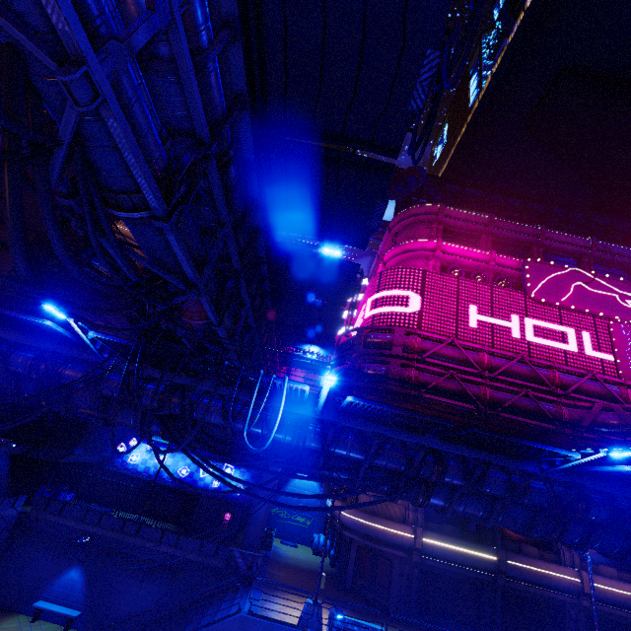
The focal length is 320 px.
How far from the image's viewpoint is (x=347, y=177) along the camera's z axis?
10.3 meters

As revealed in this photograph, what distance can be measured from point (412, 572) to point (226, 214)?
2260 centimetres

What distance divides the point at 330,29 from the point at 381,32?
1.11 m

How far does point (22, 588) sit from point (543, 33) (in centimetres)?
7606

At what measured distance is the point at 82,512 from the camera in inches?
771

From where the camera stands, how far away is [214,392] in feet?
26.5

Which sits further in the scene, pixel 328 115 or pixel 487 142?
pixel 487 142

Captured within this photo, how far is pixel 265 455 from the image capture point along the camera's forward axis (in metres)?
11.6

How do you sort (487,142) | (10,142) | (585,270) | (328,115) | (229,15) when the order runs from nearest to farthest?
(10,142), (229,15), (328,115), (585,270), (487,142)

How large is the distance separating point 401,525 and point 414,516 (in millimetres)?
1209

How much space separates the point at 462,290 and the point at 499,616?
70.0 ft

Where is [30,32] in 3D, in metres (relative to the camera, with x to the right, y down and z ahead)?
(-3.12, -3.10, 3.45)

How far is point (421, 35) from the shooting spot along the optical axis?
6691mm

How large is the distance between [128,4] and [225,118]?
8.56 feet

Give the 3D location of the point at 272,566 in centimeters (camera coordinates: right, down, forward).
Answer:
(-295, 1726, 2170)

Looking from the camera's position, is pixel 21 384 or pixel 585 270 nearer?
pixel 21 384

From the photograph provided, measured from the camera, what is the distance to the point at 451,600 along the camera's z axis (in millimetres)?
19000

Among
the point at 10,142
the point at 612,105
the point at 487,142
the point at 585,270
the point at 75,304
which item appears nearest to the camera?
the point at 10,142

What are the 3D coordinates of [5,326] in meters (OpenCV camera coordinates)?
(-10.76, 0.39, 10.95)

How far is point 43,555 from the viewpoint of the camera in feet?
60.7

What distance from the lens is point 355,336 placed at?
953 inches

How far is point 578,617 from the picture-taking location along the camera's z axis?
1869 centimetres

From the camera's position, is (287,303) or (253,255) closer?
(253,255)
